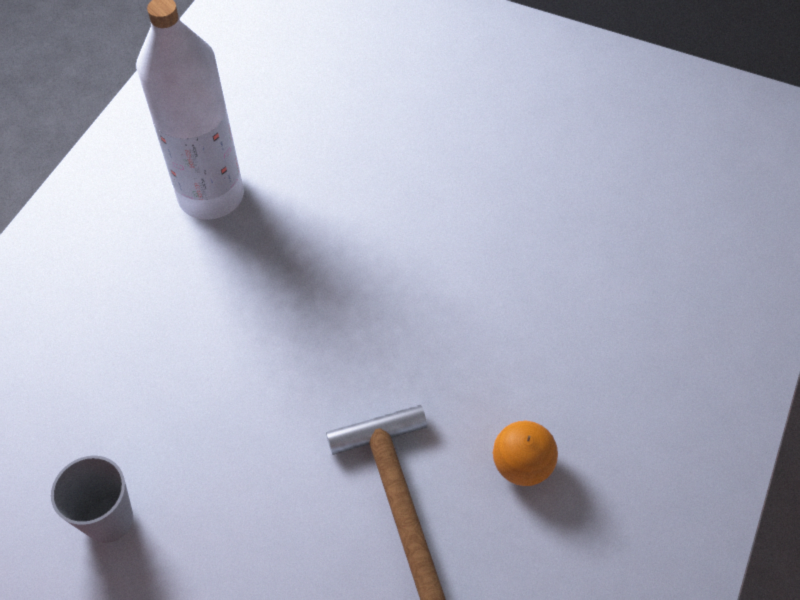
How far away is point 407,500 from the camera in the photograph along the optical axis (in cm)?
106.2

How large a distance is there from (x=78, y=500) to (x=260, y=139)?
553 millimetres

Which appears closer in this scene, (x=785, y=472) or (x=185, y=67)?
(x=185, y=67)

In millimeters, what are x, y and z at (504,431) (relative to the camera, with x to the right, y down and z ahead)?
(112, 141, 1073)

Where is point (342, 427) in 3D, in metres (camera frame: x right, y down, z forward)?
(-0.064, 0.141, 1.110)

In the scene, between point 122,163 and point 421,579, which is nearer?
point 421,579

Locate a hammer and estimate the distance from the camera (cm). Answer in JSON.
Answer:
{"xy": [395, 486], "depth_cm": 106.9}

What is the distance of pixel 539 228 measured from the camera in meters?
1.285

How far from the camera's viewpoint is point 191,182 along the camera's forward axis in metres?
1.233

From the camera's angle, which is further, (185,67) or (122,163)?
(122,163)

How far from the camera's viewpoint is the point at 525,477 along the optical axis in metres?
1.054

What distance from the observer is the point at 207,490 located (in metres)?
1.095

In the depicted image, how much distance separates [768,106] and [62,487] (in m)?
1.042

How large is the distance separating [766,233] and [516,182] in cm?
32.4

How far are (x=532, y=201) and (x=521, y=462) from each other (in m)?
0.398

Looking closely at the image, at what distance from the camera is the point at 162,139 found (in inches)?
46.63

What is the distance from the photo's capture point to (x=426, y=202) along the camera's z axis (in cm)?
130.9

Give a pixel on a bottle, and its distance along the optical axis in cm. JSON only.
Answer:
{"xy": [189, 115], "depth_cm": 113.6}

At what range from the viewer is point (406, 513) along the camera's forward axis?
1053 millimetres
